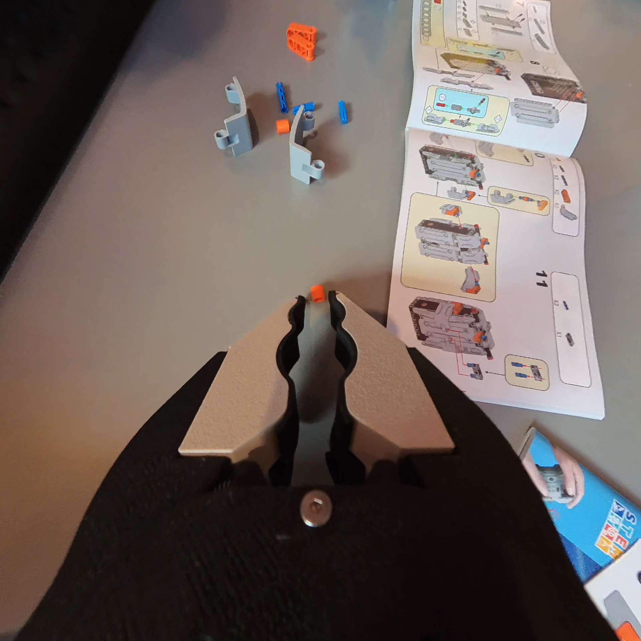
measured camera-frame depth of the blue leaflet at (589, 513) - 13.2cm
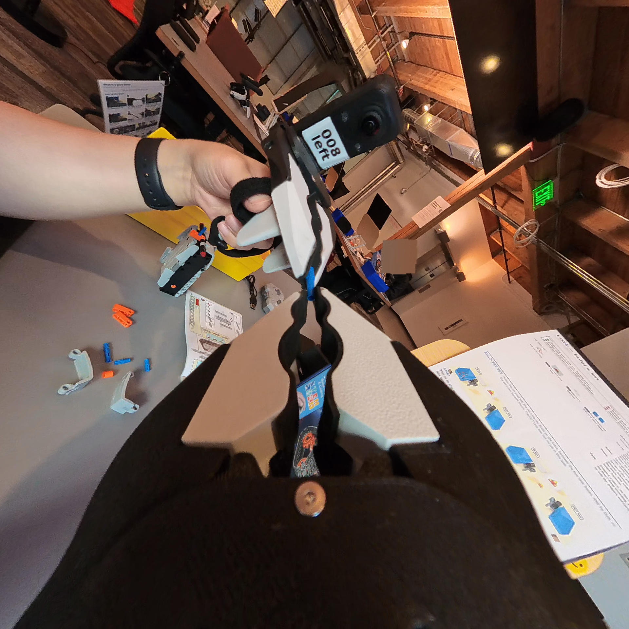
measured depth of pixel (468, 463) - 5.9cm
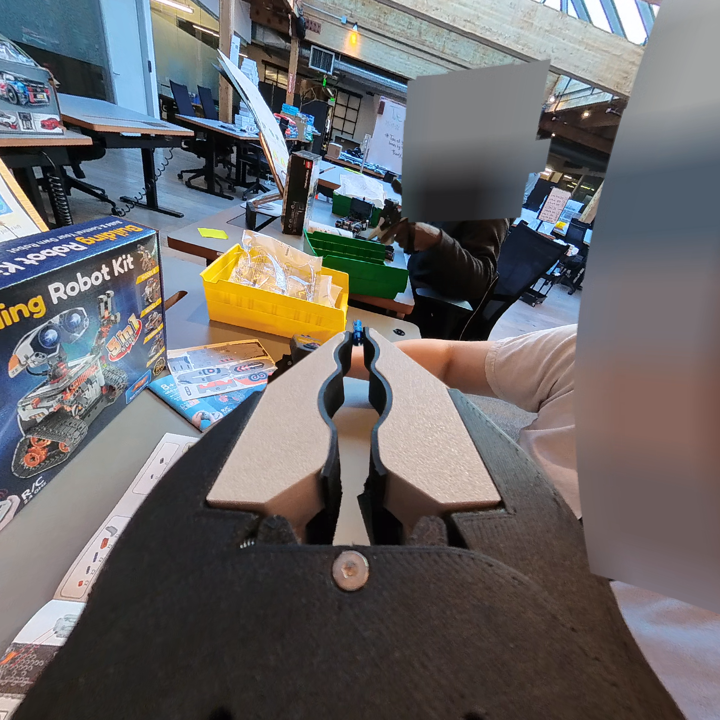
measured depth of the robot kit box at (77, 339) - 30.0cm
